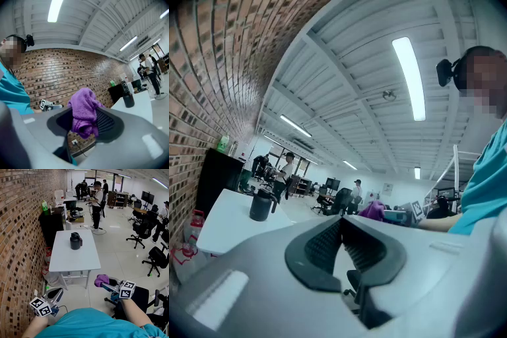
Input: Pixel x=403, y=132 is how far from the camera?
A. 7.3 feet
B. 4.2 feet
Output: A
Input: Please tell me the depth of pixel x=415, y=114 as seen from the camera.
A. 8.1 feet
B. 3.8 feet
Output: B
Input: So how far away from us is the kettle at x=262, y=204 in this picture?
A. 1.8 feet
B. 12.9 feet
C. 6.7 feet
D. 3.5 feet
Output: A
